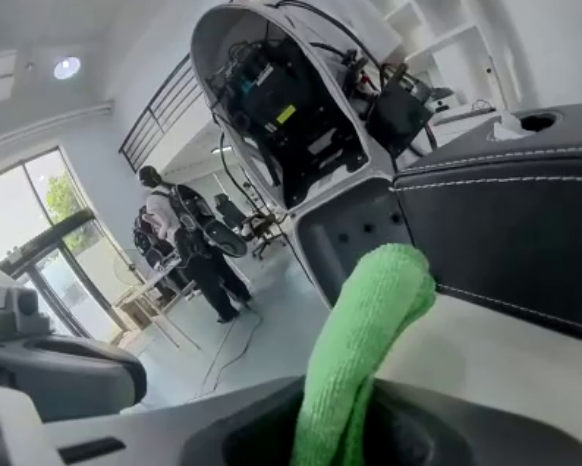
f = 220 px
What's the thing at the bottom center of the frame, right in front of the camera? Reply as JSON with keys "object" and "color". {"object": "cloth", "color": "green"}
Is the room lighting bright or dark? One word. Bright
What's the length of the vector from the point at [525, 227] to the cloth near [355, 352]? About 0.094 metres apart.
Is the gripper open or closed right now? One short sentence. It looks closed on the green cloth.
